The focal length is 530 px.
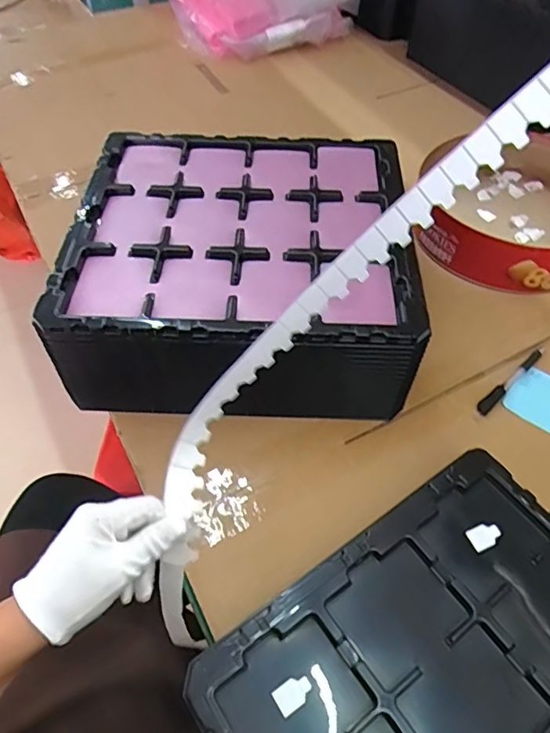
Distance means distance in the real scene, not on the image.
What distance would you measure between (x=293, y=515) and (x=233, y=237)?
0.304 m

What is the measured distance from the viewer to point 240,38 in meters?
1.076

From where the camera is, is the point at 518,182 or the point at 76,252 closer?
the point at 76,252

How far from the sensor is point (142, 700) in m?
0.539

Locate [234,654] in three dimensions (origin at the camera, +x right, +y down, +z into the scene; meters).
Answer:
(-0.031, 0.222, 0.411)

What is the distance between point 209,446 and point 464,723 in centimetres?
33.2

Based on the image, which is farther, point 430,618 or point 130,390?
point 130,390

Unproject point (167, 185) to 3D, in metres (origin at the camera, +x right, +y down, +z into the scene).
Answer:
(-0.130, -0.219, 0.644)

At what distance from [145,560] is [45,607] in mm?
70

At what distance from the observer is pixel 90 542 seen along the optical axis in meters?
0.373

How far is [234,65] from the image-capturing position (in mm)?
1072

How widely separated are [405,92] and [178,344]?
83.1 cm

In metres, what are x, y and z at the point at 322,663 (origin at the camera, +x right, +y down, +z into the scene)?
(0.037, 0.232, 0.415)

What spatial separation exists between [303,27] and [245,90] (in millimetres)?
244

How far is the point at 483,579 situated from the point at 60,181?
2.650 ft

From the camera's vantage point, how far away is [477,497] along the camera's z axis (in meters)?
0.495

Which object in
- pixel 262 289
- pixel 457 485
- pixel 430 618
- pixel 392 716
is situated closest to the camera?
pixel 392 716

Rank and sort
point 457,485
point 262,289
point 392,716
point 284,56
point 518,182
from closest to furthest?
point 392,716 < point 457,485 < point 262,289 < point 518,182 < point 284,56

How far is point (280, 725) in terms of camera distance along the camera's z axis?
1.285ft

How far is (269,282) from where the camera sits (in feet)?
1.842

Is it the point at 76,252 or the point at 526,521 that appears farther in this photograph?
the point at 76,252

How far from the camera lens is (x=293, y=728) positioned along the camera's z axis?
0.391 m

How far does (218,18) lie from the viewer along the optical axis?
106.0cm
